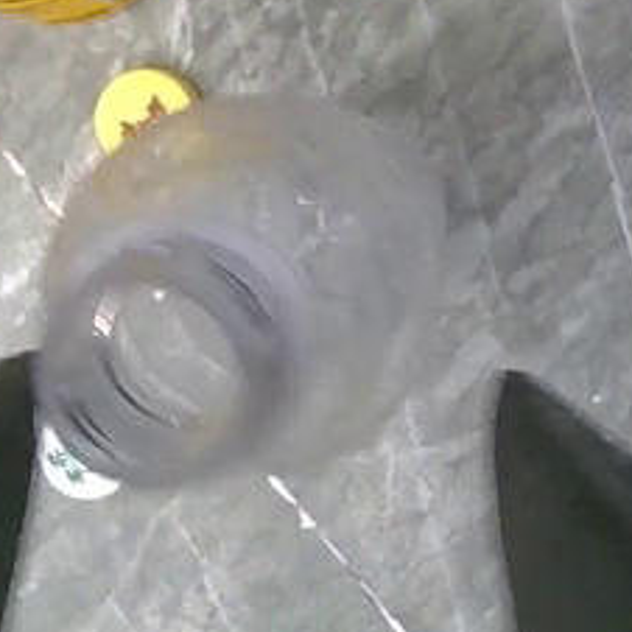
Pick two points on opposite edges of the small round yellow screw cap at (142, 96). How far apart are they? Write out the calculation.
Physical size ≈ 2.7 cm
Endpoints: (97, 124), (178, 75)
Apparent size = √((178 - 97)² + (124 - 75)²) = 95 px
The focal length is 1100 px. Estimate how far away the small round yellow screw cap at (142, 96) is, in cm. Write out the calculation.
Depth = focal length × physical size / apparent size = 1100 × 2.7 / 95 = 31.3 cm
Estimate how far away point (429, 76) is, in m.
0.319
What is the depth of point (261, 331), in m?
0.123
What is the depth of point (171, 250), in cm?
12.8
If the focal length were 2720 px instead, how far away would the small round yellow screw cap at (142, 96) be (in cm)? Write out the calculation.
Depth = focal length × physical size / apparent size = 2720 × 2.7 / 95 = 77.3 cm
